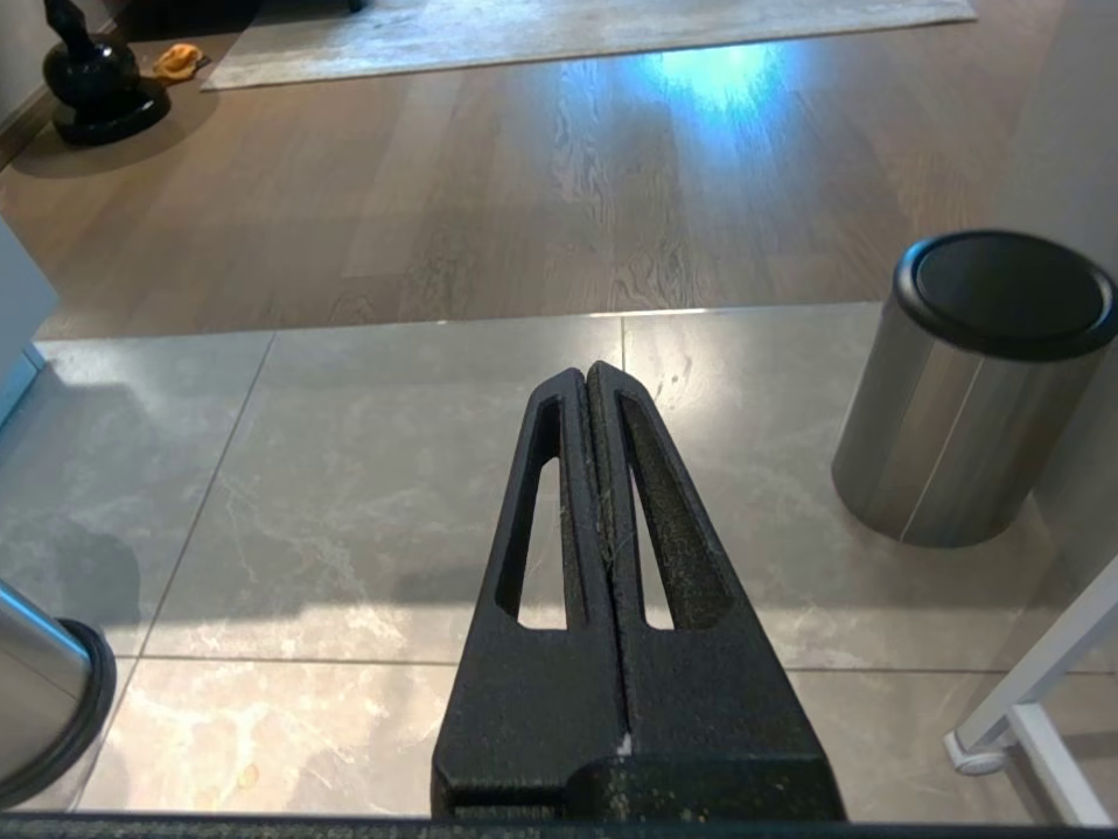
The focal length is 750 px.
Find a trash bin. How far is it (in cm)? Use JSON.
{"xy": [1004, 312], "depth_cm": 71.9}
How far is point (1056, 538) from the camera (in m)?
0.858
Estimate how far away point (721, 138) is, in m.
1.507
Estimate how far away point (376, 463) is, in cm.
104.7
